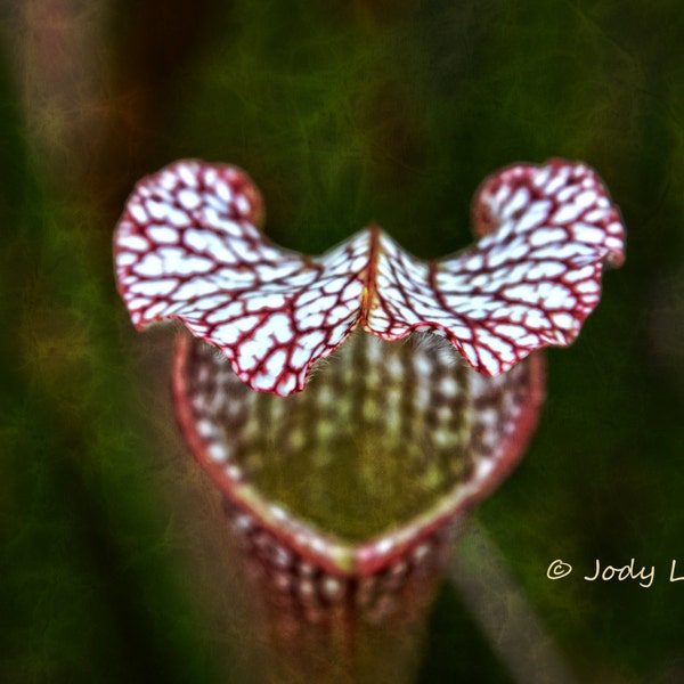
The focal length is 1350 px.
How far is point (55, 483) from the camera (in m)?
0.196
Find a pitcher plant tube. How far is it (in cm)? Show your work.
Location: (360, 382)
Endpoints: (265, 628), (506, 168)
Size in the image = √((506 − 265)² + (628 − 168)²) = 519 px
Actual size ≈ 6.2 cm
Distance = focal length × actual size ÷ size in the image = 1350 × 6.2 ÷ 519 = 16.1 cm
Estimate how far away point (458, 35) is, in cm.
18.5
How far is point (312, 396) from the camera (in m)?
0.172
